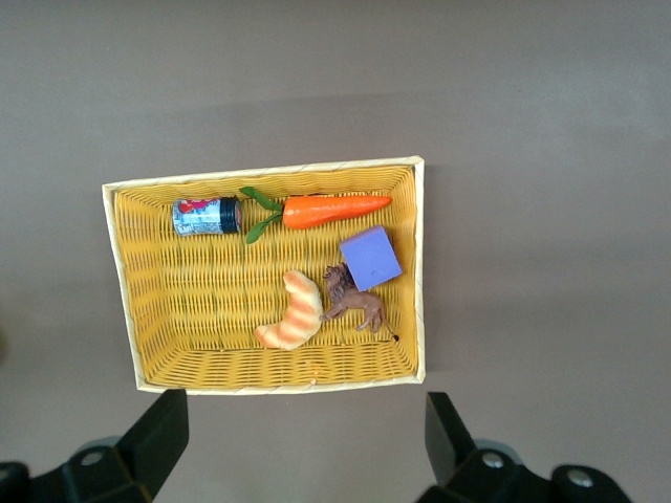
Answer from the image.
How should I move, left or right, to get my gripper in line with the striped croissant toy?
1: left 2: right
1

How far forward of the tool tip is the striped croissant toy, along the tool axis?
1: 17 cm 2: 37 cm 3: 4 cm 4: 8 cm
2

